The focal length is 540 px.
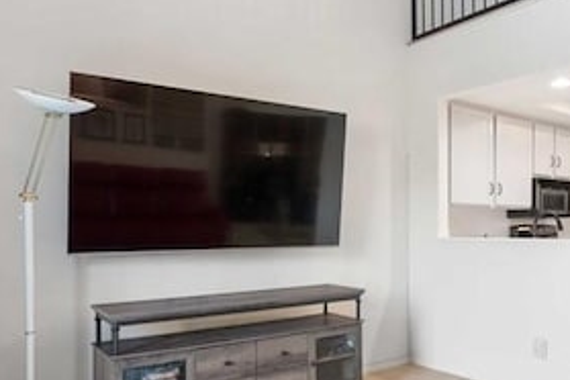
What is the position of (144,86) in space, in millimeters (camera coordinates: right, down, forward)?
(-692, -529, 3141)

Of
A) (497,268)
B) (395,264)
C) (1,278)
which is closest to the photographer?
(1,278)

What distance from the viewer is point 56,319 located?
3123mm

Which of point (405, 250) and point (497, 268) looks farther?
point (405, 250)

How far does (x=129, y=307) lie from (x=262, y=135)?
125 cm

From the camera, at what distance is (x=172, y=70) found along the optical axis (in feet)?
11.5

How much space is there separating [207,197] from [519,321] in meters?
2.16

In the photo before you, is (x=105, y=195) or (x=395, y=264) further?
(x=395, y=264)

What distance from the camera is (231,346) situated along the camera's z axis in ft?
9.81

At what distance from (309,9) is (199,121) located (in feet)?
4.34

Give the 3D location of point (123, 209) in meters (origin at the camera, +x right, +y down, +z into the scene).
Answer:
(-0.80, 0.12, 3.10)

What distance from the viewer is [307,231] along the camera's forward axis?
12.2ft

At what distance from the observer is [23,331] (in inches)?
119

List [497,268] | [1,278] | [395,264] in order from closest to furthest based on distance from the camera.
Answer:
[1,278]
[497,268]
[395,264]

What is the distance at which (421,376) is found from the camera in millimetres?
3826

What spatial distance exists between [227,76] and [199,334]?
5.29ft

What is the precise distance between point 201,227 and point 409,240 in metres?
1.77

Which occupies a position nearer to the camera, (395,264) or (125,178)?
(125,178)

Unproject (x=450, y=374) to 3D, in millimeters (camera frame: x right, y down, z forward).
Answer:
(1251, 1397, 3815)

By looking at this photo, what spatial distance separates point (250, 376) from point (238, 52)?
2033 millimetres

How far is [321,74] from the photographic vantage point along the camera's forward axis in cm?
402

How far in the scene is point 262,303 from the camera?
3.15 metres

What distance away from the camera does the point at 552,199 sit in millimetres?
4668
